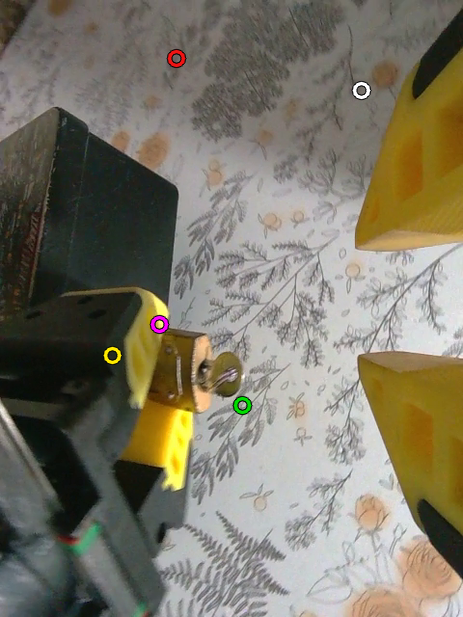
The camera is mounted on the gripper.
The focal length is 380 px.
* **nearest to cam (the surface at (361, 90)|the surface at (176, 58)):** the surface at (361, 90)
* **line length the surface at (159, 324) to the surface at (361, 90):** 237 millimeters
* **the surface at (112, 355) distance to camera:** 97 millimeters
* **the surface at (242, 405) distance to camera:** 253 millimeters
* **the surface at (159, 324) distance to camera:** 140 millimeters
